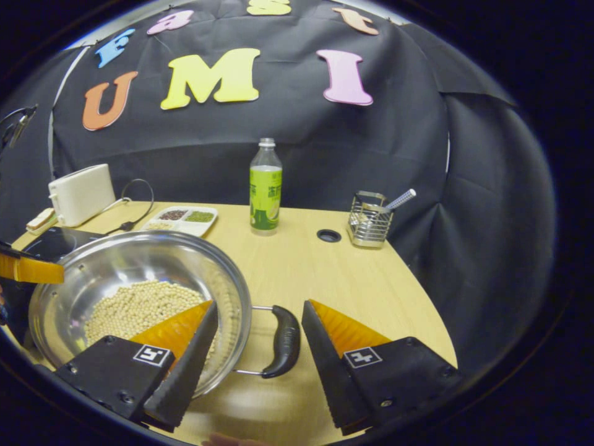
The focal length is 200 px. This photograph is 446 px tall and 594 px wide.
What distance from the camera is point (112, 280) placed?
181 mm

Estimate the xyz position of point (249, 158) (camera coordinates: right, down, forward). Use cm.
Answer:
(-14.2, -23.3, 58.5)

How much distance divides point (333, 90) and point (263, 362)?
762mm

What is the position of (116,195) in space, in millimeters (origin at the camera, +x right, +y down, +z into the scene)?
(-703, -136, 540)

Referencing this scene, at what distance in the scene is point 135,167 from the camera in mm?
527

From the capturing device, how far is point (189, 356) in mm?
64

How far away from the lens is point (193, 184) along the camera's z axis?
23.56 inches

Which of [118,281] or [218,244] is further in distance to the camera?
[218,244]

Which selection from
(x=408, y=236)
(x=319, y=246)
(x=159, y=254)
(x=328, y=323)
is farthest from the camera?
(x=408, y=236)

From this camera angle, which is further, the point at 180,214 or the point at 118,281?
the point at 180,214

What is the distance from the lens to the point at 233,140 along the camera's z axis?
55.7cm

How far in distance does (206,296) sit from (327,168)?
1.833 feet

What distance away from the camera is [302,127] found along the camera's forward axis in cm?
56.3

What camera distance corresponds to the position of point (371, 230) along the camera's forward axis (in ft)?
1.285

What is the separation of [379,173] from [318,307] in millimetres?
646

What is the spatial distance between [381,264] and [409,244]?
56.7 cm

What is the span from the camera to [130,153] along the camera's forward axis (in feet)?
1.646

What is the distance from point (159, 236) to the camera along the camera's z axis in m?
0.226

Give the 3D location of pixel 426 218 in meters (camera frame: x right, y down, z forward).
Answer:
(0.572, -0.024, 0.741)

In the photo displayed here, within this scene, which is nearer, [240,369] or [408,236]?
[240,369]

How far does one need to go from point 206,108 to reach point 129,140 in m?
0.331

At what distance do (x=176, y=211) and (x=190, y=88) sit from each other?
1.676 feet

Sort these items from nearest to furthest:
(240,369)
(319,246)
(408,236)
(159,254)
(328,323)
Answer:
(328,323) → (240,369) → (159,254) → (319,246) → (408,236)
